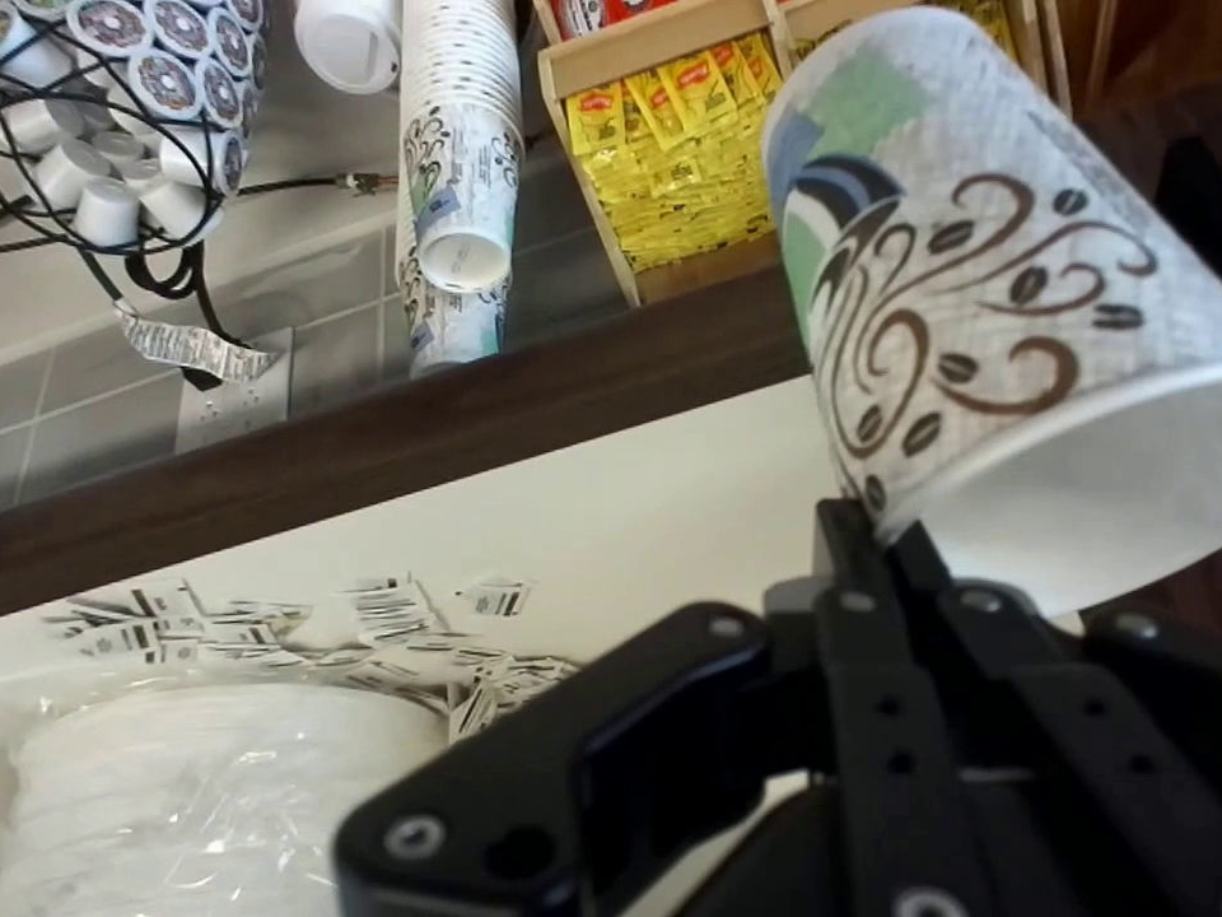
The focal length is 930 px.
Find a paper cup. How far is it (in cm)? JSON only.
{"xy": [1038, 409], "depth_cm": 12.8}
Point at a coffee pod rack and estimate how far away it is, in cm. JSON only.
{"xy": [121, 84], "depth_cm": 63.4}
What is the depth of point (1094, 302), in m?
0.132
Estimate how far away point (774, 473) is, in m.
0.399
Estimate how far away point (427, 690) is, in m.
0.536
